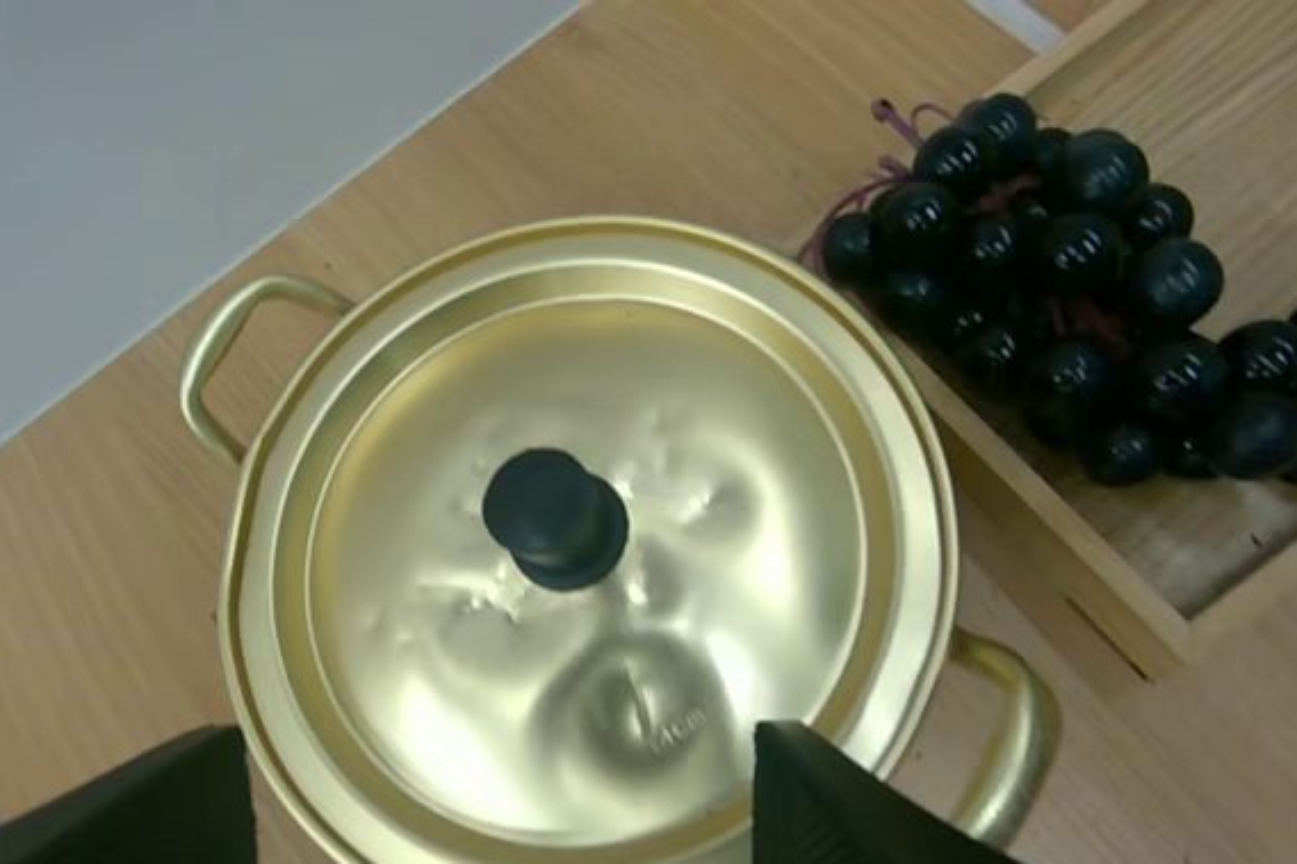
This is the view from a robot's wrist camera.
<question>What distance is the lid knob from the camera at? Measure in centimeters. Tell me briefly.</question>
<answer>Depth: 17.7 centimetres.</answer>
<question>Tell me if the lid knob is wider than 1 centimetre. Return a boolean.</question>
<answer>true</answer>
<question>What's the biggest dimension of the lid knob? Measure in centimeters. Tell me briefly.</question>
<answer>close to 3.4 centimetres</answer>
